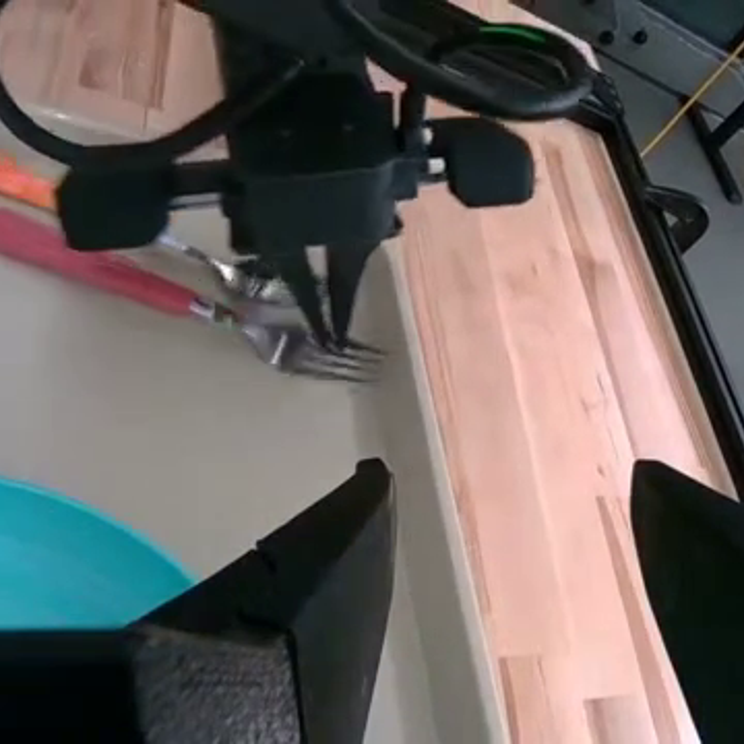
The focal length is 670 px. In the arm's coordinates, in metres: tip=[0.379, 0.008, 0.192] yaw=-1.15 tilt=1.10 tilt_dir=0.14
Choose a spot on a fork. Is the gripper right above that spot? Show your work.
Fork: at (7, 234)
Going straight down, the gripper lands at: (226, 715)
Gap right in the image ~ -0.140 m
Gap up in the image ~ 0.178 m
Image right, in the arm's axes = (cos(yaw), sin(yaw)) = (cos(-1.15), sin(-1.15)) = (0.408, -0.913)
Image up, in the arm's axes = (-sin(yaw), cos(yaw)) = (0.913, 0.408)
Move = gap right * image right + gap up * image up = -0.140 * (0.408, -0.913) + 0.178 * (0.913, 0.408) = (0.105, 0.200) m
Target = tip + move = (0.379, 0.008) + (0.105, 0.200) = (0.484, 0.208) m
Length of the move = sqrt(0.105**2 + 0.200**2) = 0.226 m
Lined up (within 0.02 m)? 0.226 >= 0.02, so no
